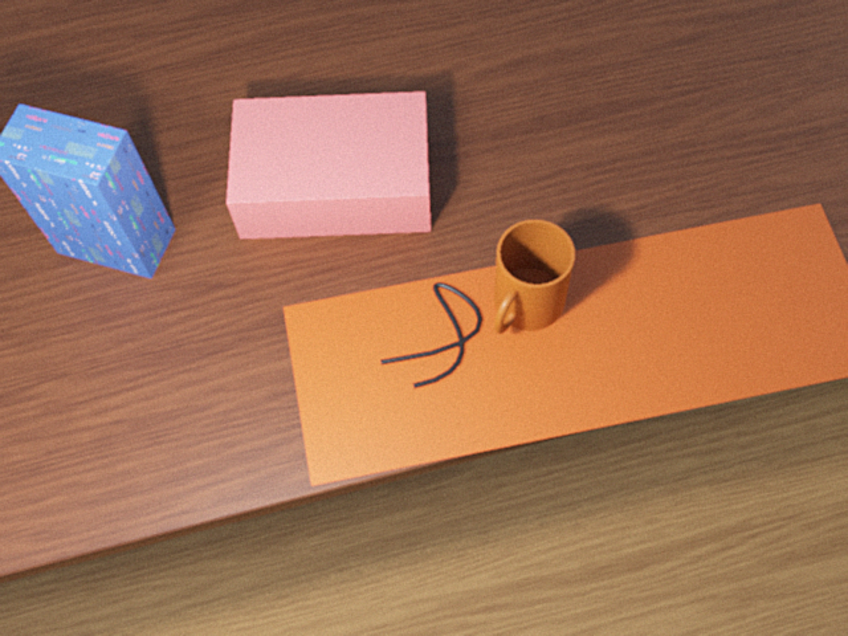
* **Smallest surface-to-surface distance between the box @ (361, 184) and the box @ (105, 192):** 8 centimetres
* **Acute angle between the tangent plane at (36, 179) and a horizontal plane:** 90 deg
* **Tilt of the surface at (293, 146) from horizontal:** 0 deg
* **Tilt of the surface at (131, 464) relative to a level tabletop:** 0 deg
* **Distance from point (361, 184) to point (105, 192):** 29 centimetres
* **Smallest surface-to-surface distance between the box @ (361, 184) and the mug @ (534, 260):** 11 centimetres
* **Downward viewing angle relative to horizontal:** 64 deg
